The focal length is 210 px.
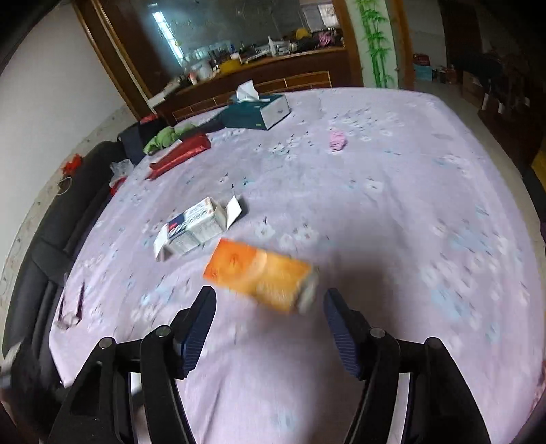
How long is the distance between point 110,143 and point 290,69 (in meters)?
1.24

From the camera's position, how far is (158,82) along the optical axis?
3.285ft

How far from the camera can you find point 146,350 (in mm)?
61

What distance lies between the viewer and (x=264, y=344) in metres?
0.17

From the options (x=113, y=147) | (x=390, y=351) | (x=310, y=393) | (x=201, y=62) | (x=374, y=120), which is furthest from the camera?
(x=113, y=147)

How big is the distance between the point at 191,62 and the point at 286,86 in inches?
26.49

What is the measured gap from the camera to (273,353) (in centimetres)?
15.8

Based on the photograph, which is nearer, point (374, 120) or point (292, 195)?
point (292, 195)

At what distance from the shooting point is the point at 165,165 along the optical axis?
428 millimetres

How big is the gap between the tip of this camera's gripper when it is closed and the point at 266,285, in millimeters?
45

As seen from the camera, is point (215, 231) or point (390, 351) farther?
point (215, 231)

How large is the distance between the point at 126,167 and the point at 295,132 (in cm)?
118.7

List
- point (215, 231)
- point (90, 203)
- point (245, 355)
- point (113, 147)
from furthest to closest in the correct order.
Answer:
1. point (113, 147)
2. point (90, 203)
3. point (215, 231)
4. point (245, 355)

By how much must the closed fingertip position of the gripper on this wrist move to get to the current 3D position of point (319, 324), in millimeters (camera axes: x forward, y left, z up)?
(32, -41, -39)

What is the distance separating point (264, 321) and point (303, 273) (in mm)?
57

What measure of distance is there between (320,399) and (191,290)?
0.575 feet

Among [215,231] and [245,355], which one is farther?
[215,231]

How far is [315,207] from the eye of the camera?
0.777 feet

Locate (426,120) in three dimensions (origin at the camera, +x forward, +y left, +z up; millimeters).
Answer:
(279, -310, 226)

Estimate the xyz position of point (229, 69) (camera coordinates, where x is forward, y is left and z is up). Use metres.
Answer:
(0.771, 0.194, 0.809)

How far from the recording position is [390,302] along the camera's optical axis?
0.15 metres

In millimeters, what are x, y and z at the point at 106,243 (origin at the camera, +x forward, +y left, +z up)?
(361, 360, -18)

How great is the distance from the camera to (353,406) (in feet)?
0.36

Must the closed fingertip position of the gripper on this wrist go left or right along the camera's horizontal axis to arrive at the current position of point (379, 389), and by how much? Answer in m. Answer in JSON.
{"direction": "right", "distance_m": 0.035}

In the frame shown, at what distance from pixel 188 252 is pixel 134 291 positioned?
0.11 metres

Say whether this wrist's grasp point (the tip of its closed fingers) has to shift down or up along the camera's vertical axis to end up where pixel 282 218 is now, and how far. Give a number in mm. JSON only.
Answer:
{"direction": "up", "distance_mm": 56}

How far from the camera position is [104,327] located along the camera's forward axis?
229 mm
